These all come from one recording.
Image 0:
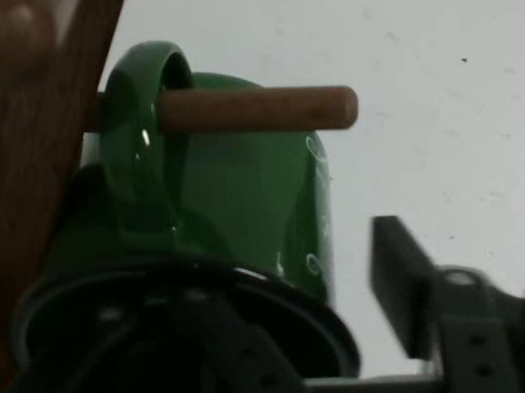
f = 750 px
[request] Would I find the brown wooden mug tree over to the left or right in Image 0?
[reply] Left.
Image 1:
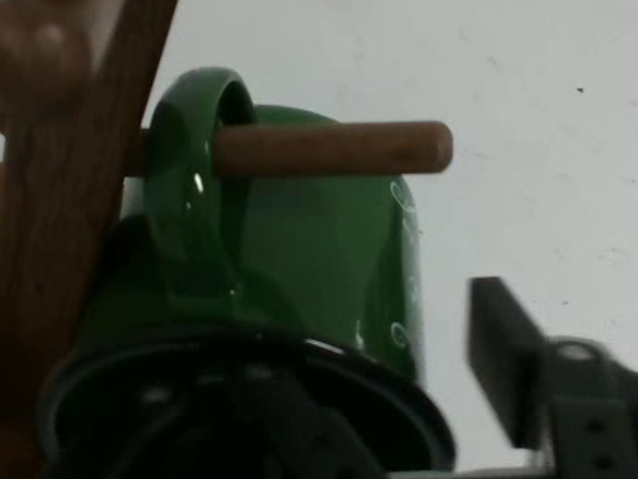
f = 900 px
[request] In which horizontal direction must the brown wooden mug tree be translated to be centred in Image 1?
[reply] Right.
